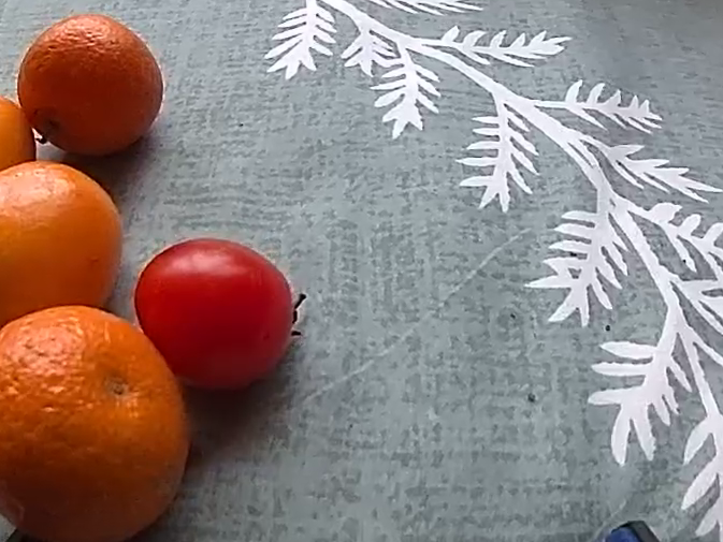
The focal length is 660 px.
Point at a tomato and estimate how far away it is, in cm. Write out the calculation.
Position in the image: (213, 307)
Edges: (170, 247), (266, 374)
Size in pixels = sqrt((266 - 170)**2 + (374 - 247)**2) = 159 px
Actual size ~ 2.9 cm
Depth = focal length * actual size / size in pixels = 660 * 2.9 / 159 = 12.0 cm
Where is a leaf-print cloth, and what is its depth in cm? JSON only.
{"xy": [505, 137], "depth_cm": 16.7}
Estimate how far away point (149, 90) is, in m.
0.155
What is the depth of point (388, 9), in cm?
20.2
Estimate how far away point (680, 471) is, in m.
0.114
